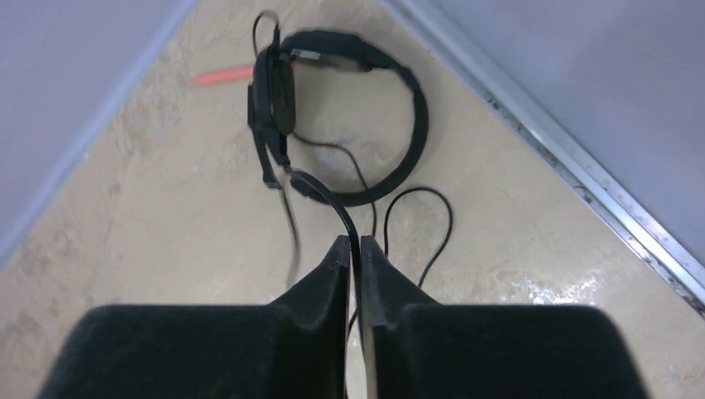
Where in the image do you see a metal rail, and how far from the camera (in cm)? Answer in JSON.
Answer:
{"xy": [582, 195], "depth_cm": 32.9}

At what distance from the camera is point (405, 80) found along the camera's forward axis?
339 mm

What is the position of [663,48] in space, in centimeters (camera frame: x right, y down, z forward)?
(26.1, -13.5, 30.7)

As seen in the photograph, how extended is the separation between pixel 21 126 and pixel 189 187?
0.211m

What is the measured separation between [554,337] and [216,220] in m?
0.451

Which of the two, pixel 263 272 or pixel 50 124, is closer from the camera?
pixel 263 272

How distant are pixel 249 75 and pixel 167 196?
0.188m

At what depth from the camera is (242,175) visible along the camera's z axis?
0.427 m

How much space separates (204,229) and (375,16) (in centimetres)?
31.6

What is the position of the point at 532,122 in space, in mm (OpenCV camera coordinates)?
(164, -79, 340)

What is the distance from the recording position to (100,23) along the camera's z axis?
399 mm

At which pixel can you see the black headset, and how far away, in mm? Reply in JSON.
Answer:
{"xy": [407, 159], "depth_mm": 348}

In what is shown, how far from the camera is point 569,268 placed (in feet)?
1.096

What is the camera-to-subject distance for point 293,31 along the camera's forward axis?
403 mm

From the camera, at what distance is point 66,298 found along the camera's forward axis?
20.41 inches

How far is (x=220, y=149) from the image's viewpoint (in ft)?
1.427

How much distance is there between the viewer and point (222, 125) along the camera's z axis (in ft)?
1.419

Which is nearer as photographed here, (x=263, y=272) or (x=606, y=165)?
(x=606, y=165)

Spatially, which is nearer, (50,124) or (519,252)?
(519,252)
